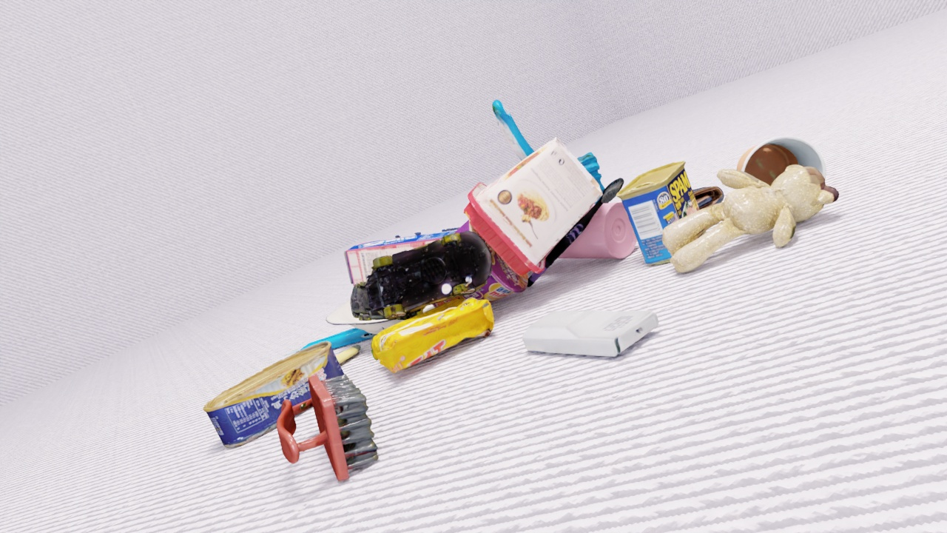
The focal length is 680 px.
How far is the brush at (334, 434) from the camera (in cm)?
56.0
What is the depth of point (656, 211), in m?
0.696
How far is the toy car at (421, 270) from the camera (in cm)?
75.2
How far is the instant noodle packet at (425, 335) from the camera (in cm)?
72.0
